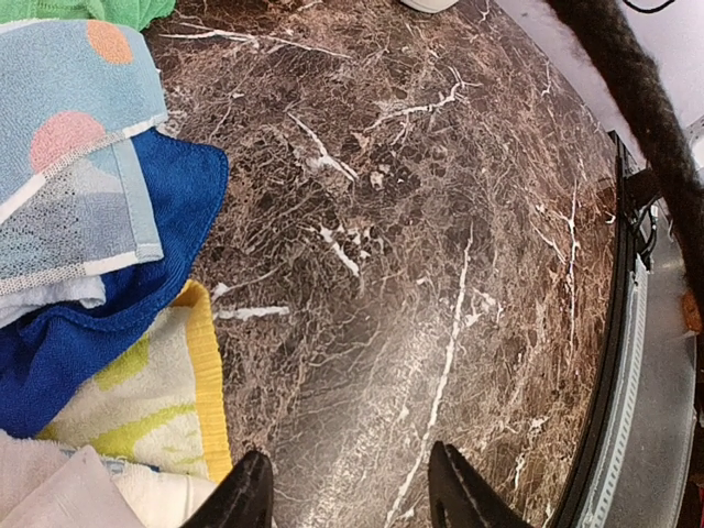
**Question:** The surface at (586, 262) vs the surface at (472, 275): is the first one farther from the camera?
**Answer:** yes

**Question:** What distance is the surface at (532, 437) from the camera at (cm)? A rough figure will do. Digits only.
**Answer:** 28

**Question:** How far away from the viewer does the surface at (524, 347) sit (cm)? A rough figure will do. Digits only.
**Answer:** 30

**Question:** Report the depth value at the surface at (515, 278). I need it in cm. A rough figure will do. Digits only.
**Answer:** 32

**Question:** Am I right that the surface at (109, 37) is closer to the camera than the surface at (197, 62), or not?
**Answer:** yes

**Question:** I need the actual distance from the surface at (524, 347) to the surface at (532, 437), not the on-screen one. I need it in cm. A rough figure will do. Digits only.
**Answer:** 8

